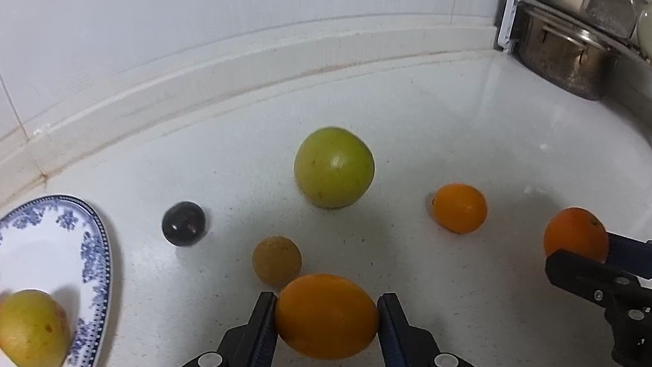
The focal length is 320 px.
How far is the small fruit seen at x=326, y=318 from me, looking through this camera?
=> 10.1 centimeters.
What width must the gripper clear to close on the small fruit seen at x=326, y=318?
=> 3.6 centimeters.
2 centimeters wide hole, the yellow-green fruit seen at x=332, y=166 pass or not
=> No.
